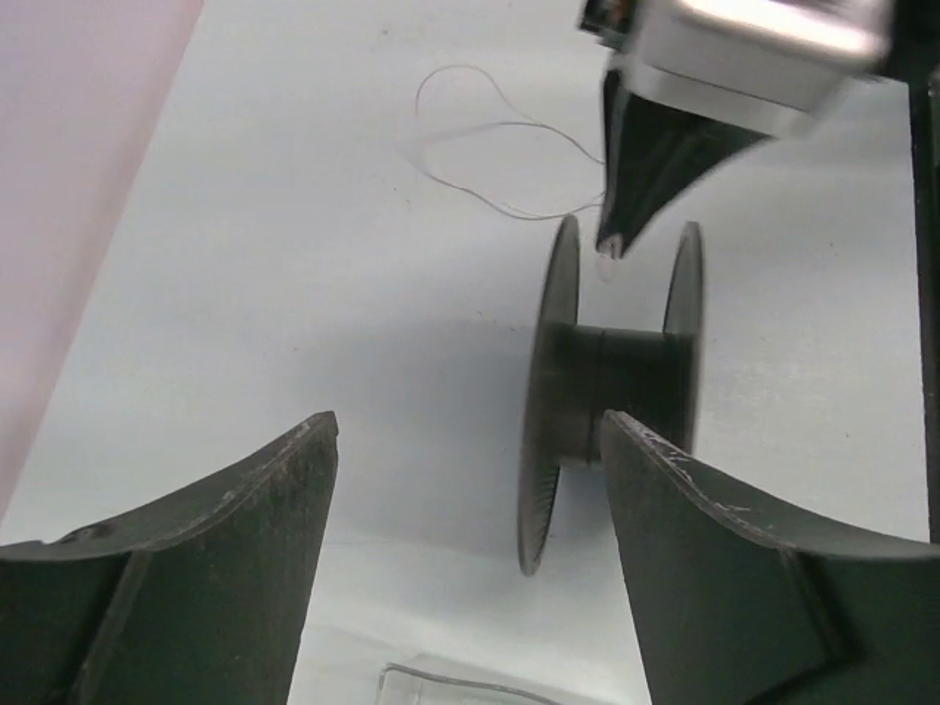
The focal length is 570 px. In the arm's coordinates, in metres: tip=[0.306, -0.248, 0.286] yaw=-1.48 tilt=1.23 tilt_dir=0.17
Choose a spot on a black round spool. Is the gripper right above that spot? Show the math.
Black round spool: at (589, 370)
Spot straight below the gripper: (523, 470)
Offset right in the image ≈ 0.033 m
Offset up in the image ≈ 0.051 m
Image right, in the arm's axes = (cos(yaw), sin(yaw)) = (cos(-1.48), sin(-1.48)) = (0.091, -0.996)
Image up, in the arm's axes = (-sin(yaw), cos(yaw)) = (0.996, 0.091)
Move = offset right × image right + offset up × image up = 0.033 × (0.091, -0.996) + 0.051 × (0.996, 0.091) = (0.054, -0.028) m
Target = tip + move = (0.306, -0.248) + (0.054, -0.028) = (0.360, -0.276) m
Distance to move = √(0.054² + (-0.028)²) = 0.061 m
Lined up (within 0.02 m)? 0.061 ≥ 0.02, so no
